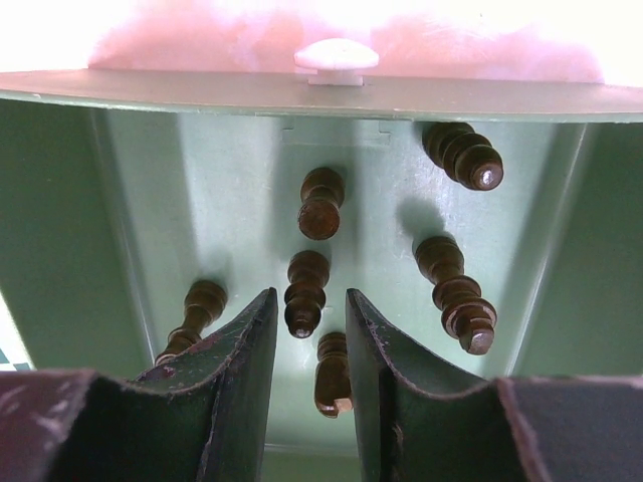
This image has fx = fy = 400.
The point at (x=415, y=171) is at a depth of 0.146m.
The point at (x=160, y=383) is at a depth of 0.065m.
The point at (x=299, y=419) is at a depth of 0.209m.
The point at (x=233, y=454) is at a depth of 0.069m.
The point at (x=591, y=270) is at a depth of 0.134m.
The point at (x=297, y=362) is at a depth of 0.191m.
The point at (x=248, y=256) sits 0.166m from the camera.
